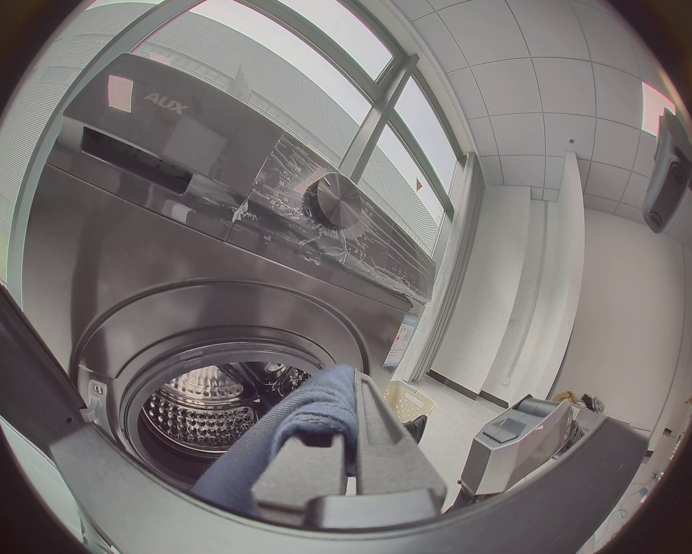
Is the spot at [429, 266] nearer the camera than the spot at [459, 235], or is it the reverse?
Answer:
spot at [429, 266]
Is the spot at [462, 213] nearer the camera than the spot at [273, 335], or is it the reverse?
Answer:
spot at [273, 335]
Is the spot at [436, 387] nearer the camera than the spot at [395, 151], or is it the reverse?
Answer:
spot at [395, 151]
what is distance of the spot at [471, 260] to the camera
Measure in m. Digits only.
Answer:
2.17
